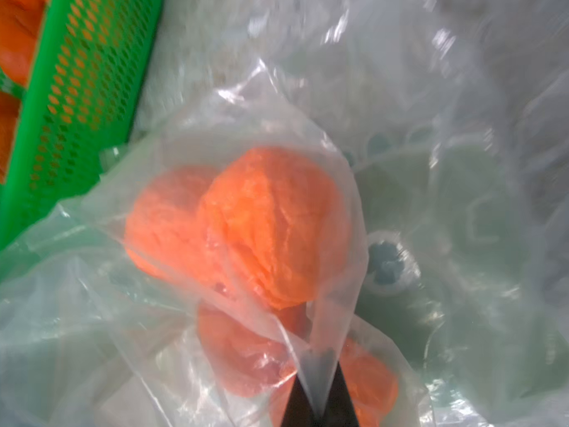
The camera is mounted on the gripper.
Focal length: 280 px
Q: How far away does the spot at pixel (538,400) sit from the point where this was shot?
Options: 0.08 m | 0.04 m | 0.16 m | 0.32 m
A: 0.16 m
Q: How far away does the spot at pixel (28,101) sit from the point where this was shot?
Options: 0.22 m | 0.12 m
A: 0.22 m
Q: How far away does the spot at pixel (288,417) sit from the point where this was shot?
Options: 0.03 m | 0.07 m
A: 0.07 m
